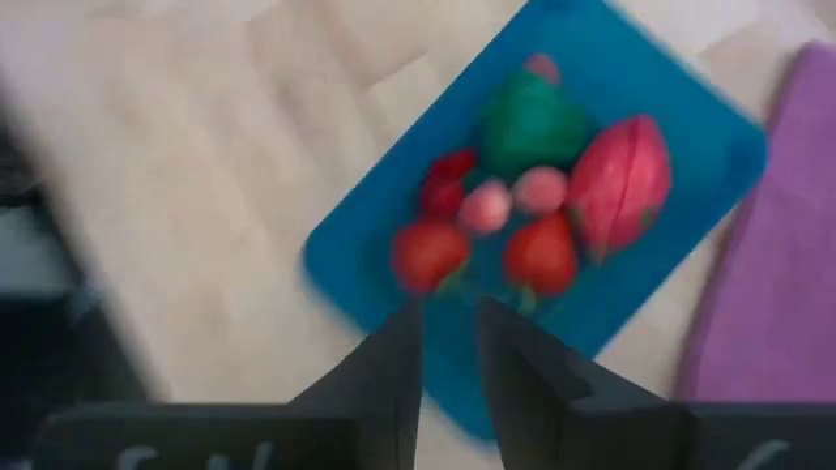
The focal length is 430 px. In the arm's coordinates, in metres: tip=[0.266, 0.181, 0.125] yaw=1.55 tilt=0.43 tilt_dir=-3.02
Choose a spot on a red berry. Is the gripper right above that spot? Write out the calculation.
Red berry: pixel (442, 189)
Where the gripper would land: (449, 285)
Error right in the image ≈ -0.004 m
Error up in the image ≈ 0.051 m
Image right, in the arm's axes = (cos(yaw), sin(yaw)) = (cos(1.55), sin(1.55)) = (0.021, 1.000)
Image up, in the arm's axes = (-sin(yaw), cos(yaw)) = (-1.000, 0.021)
Move = error right * image right + error up * image up = -0.004 * (0.021, 1.000) + 0.051 * (-1.000, 0.021) = (-0.051, -0.003) m
New position = tip + move = (0.266, 0.181) + (-0.051, -0.003) = (0.215, 0.178) m
Length of the move = sqrt((-0.051)^2 + (-0.003)^2) = 0.051 m
Lined up (within 0.02 m)? 0.051 >= 0.02, so no
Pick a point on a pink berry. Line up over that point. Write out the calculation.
Pink berry: pixel (541, 183)
Where the gripper would land: (449, 285)
Error right in the image ≈ 0.048 m
Error up in the image ≈ 0.054 m
Image right, in the arm's axes = (cos(yaw), sin(yaw)) = (cos(1.55), sin(1.55)) = (0.021, 1.000)
Image up, in the arm's axes = (-sin(yaw), cos(yaw)) = (-1.000, 0.021)
Move = error right * image right + error up * image up = 0.048 * (0.021, 1.000) + 0.054 * (-1.000, 0.021) = (-0.053, 0.049) m
New position = tip + move = (0.266, 0.181) + (-0.053, 0.049) = (0.213, 0.230) m
Length of the move = sqrt((-0.053)^2 + 0.049^2) = 0.072 m
Lined up before moving (within 0.02 m)? 0.072 >= 0.02, so no
